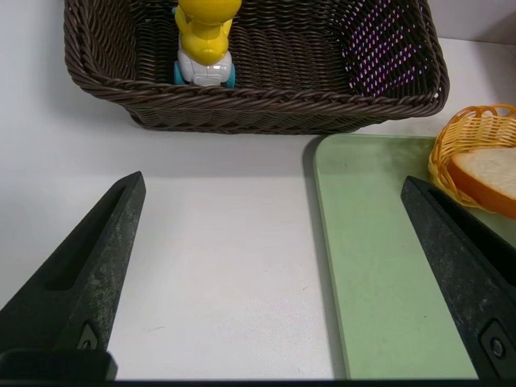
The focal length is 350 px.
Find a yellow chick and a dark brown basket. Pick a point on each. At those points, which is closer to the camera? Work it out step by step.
Yellow chick: at (206, 43), depth ~ 29.7 cm
Dark brown basket: at (278, 102), depth ~ 24.9 cm
Comparison: 24.9 < 29.7
Answer: dark brown basket
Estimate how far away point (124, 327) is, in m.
0.27
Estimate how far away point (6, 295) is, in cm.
26.0
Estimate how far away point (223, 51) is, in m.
0.31
